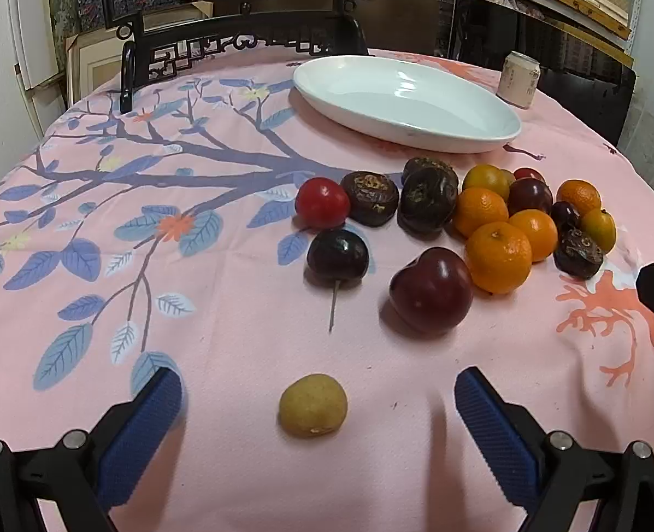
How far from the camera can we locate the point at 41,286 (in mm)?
157

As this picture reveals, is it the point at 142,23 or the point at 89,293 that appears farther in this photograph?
the point at 142,23

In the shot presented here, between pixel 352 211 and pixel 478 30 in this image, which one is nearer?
pixel 352 211

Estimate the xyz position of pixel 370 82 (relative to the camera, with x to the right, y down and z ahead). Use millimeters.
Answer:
(57, -238, 388)

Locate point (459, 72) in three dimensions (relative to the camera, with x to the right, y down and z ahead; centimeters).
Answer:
(26.0, -37.4, 53.9)

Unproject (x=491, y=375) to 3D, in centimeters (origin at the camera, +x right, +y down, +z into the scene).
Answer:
(8.0, 5.2, 14.3)

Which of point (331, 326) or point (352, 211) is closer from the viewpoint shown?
point (331, 326)

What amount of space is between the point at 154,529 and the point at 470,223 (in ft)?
0.744

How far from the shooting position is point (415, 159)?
0.773ft

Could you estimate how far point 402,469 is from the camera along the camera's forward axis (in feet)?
0.372

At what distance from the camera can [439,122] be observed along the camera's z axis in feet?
1.086

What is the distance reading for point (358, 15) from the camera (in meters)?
0.948

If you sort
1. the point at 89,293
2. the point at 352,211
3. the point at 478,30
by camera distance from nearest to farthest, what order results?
1. the point at 89,293
2. the point at 352,211
3. the point at 478,30

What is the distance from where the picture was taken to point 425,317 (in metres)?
0.144

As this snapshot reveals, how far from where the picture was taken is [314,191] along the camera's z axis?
0.624 ft

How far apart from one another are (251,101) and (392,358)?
0.313 m

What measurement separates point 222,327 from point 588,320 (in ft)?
0.712

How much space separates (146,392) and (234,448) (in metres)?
0.045

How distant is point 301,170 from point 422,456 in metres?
0.205

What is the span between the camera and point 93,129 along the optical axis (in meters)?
0.314

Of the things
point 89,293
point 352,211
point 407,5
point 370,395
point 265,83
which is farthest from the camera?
point 407,5

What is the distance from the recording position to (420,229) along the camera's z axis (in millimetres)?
199

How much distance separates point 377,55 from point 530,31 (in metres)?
2.120
